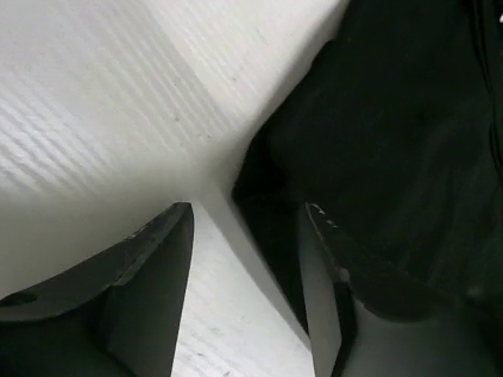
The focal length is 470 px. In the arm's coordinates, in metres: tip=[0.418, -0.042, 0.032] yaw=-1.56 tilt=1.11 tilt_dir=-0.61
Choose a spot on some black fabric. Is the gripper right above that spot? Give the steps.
Black fabric: at (401, 134)
Where the gripper would land: (203, 208)
Error right in the image ≈ 0.143 m
Error up in the image ≈ 0.024 m
Image right, in the arm's axes = (cos(yaw), sin(yaw)) = (cos(-1.56), sin(-1.56)) = (0.011, -1.000)
Image up, in the arm's axes = (-sin(yaw), cos(yaw)) = (1.000, 0.011)
Move = error right × image right + error up × image up = 0.143 × (0.011, -1.000) + 0.024 × (1.000, 0.011) = (0.026, -0.143) m
Target = tip + move = (0.418, -0.042) + (0.026, -0.143) = (0.444, -0.185) m
Distance to move = √(0.026² + (-0.143)²) = 0.145 m
Lined up (within 0.02 m)? 0.145 ≥ 0.02, so no
